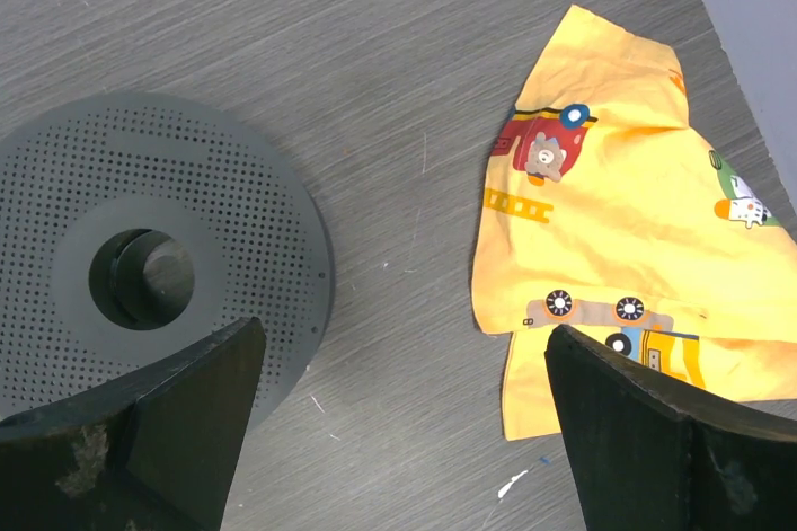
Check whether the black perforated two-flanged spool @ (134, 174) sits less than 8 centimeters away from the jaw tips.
No.
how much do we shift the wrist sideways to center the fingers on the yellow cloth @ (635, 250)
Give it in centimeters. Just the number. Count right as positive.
14.6
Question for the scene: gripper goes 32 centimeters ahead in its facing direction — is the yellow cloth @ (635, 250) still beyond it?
No.
